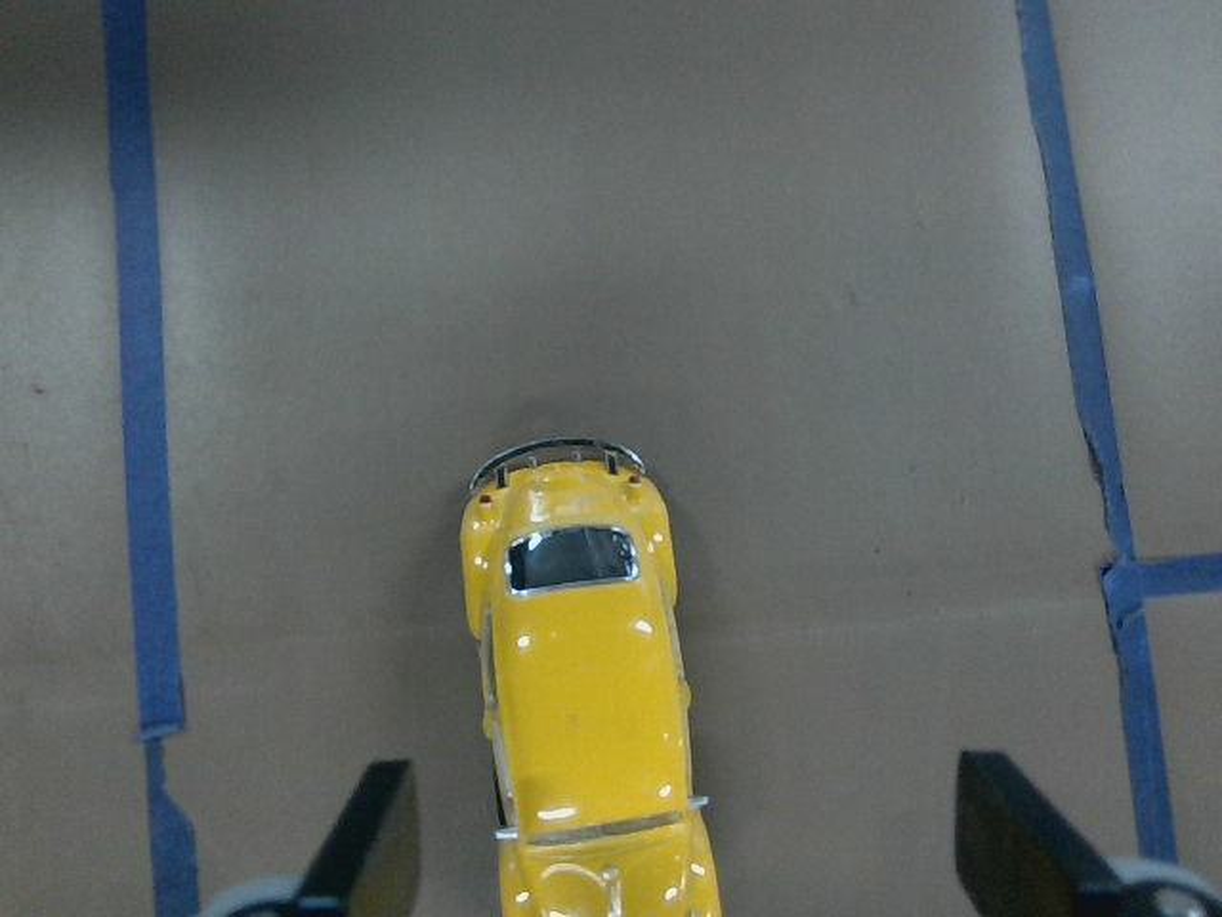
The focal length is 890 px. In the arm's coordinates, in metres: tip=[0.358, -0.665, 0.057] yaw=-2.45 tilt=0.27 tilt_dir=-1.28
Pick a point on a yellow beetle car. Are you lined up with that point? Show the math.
Yellow beetle car: at (566, 530)
Spot straight below the gripper: (664, 758)
Gap right in the picture ≈ -0.019 m
Gap up in the picture ≈ 0.047 m
Picture right, in the arm's axes = (cos(yaw), sin(yaw)) = (cos(-2.45), sin(-2.45)) = (-0.770, -0.638)
Picture up, in the arm's axes = (-sin(yaw), cos(yaw)) = (0.638, -0.770)
Move = gap right × picture right + gap up × picture up = -0.019 × (-0.770, -0.638) + 0.047 × (0.638, -0.770) = (0.045, -0.024) m
Target = tip + move = (0.358, -0.665) + (0.045, -0.024) = (0.403, -0.689) m
Length of the move = √(0.045² + (-0.024)²) = 0.051 m
Lined up (within 0.02 m)? 0.051 ≥ 0.02, so no
